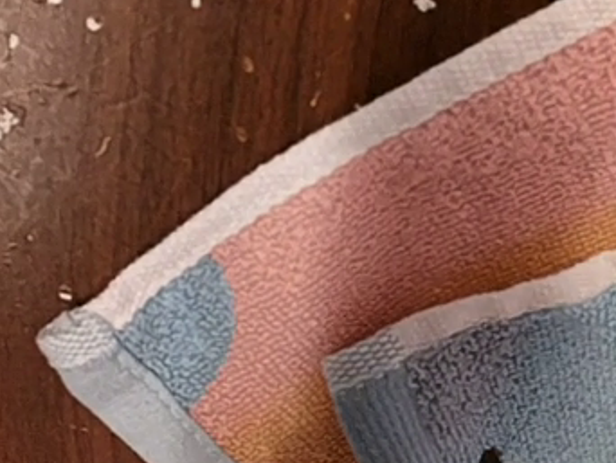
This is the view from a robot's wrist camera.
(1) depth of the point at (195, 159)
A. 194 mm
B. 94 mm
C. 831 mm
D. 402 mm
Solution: B
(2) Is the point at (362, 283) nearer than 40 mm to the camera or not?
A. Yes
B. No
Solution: B
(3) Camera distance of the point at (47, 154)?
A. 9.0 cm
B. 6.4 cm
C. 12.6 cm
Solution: A
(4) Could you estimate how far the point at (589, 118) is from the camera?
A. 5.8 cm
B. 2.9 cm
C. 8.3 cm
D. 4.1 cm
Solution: C
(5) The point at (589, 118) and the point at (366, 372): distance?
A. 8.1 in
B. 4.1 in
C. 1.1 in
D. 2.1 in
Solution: D
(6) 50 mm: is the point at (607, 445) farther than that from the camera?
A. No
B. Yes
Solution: B
